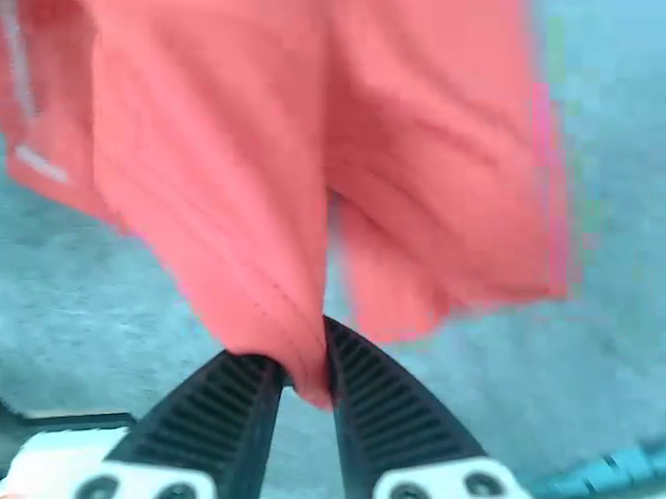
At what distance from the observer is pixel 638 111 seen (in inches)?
8.15

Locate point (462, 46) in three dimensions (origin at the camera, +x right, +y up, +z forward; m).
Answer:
(0.046, 0.078, 0.181)

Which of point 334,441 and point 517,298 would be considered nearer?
point 517,298

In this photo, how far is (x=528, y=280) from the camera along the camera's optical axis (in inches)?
9.24

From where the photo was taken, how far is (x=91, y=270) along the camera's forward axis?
0.747 feet

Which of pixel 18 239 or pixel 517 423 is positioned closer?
pixel 18 239

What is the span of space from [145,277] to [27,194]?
6.2cm

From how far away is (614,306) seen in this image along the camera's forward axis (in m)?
0.25

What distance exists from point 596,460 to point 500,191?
194 millimetres

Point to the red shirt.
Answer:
[313,156]

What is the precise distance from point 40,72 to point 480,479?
0.21 metres

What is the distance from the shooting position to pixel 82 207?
21.5 centimetres

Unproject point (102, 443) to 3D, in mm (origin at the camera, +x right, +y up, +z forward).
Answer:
(-130, -105, 254)

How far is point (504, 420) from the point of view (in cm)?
27.3

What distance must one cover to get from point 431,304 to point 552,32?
0.13 m

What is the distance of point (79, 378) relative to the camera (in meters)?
0.25

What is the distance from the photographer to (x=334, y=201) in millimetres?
206

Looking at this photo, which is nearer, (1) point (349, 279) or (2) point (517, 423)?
(1) point (349, 279)
